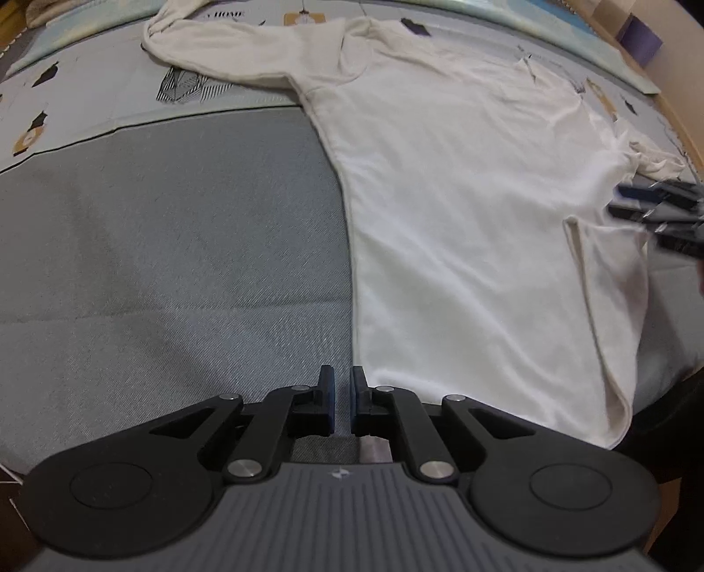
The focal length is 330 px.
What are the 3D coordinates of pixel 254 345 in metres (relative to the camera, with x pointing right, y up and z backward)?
(-0.060, -0.035, -0.213)

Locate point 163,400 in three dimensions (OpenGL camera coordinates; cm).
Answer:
(-12.4, -7.3, -19.2)

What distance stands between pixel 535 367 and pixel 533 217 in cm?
14.8

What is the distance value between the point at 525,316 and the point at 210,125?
0.333 metres

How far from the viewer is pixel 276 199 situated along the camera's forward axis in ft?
0.819

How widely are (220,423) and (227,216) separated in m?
0.197

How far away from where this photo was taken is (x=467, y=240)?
259 millimetres

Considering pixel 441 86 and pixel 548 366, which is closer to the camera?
pixel 548 366

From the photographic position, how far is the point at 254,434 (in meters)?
0.072

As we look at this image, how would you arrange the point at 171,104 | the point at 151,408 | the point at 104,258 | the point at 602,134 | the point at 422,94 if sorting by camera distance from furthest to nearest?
1. the point at 602,134
2. the point at 422,94
3. the point at 171,104
4. the point at 104,258
5. the point at 151,408

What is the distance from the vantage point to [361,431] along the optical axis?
10.0cm

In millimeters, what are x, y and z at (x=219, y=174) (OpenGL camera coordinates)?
(-106, 101, -250)

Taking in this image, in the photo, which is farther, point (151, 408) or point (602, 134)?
point (602, 134)

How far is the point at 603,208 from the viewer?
0.307 meters

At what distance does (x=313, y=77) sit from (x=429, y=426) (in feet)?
1.139

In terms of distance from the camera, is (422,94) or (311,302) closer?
(311,302)

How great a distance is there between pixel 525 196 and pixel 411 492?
0.320 meters

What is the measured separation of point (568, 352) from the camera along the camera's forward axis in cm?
24.0

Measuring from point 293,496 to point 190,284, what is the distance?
0.201 metres

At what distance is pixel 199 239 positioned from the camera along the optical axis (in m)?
0.231

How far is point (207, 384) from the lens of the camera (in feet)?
0.658

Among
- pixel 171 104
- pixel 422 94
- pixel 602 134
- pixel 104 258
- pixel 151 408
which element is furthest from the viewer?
pixel 602 134

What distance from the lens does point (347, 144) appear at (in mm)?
273
